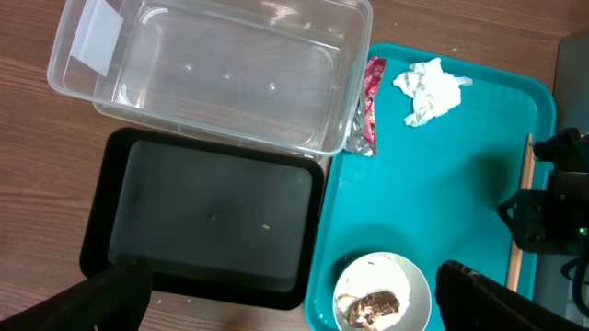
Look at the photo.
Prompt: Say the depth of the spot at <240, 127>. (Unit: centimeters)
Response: Roughly 40.8 centimeters.

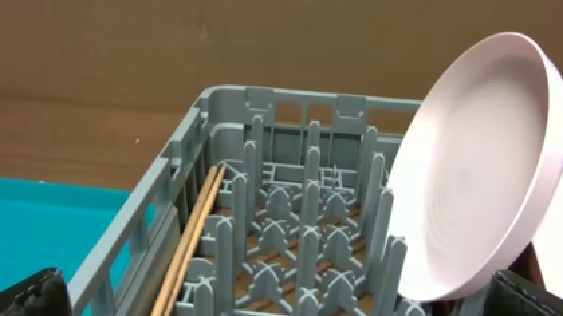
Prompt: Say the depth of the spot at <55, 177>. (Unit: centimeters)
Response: Roughly 46.2 centimeters.

